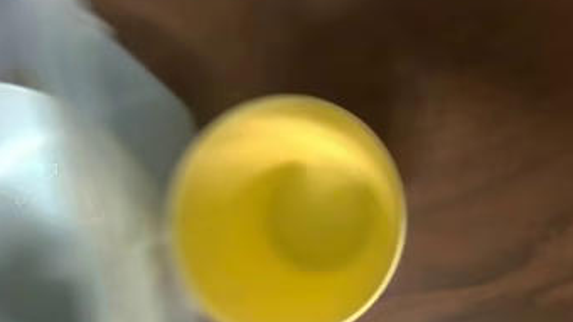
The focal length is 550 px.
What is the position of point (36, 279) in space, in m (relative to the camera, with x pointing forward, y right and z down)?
(0.251, -0.115, 0.054)

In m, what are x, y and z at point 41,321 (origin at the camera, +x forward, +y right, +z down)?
(0.246, -0.111, 0.073)

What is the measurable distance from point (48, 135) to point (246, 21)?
106 mm

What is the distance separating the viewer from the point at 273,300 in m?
0.19

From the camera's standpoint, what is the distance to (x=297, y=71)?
0.26 meters

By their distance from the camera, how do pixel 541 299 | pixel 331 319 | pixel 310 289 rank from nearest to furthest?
pixel 331 319 < pixel 310 289 < pixel 541 299

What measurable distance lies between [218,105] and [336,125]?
10.5 centimetres

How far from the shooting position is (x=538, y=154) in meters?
0.24

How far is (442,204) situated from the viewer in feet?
0.79

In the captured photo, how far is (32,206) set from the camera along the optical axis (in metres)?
0.25

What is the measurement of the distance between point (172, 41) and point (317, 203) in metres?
0.11

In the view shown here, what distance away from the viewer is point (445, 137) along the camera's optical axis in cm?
24.4

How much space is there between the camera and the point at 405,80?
251mm

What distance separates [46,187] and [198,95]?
0.08 metres

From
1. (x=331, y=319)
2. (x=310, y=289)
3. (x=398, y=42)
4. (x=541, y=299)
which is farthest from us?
(x=398, y=42)

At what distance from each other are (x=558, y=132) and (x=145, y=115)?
17.7 centimetres

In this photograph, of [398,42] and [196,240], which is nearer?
[196,240]

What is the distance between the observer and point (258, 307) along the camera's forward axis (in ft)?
0.60

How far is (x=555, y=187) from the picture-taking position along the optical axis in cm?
23.3

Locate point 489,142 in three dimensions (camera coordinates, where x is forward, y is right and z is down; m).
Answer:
(0.240, 0.090, -0.008)

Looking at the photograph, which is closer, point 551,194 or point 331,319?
point 331,319

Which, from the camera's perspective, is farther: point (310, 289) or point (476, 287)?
point (476, 287)

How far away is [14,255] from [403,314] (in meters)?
0.18
